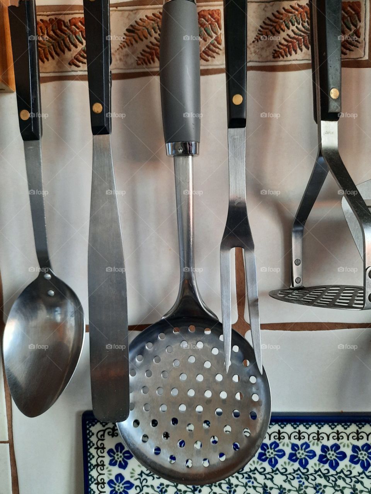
Give your best guess for how wide the spoon bowl is.
6.0 centimeters
What's the end-to-end length of the fork tine at (x=226, y=303)?
8.5 centimeters
Compute the norm of the vector from the spoon bowl at (x=43, y=342) to the chrome ferrule at (x=182, y=148).
18.4 centimeters
